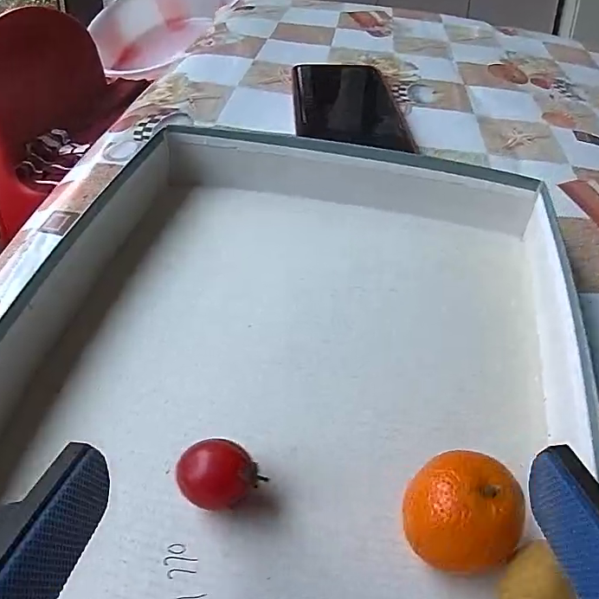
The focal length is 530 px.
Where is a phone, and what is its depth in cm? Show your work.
Pixel: (338, 102)
Edges: (293, 94), (399, 110)
Size in the image = sqrt((399 - 293)**2 + (110 - 94)**2) = 107 px
True size ~ 7.8 cm
Depth = focal length * true size / size in the image = 530 * 7.8 / 107 = 38.6 cm
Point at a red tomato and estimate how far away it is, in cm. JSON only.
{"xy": [218, 473], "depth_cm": 14.7}
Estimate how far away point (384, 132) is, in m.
0.340
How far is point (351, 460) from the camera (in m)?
0.176
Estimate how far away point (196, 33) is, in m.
1.190
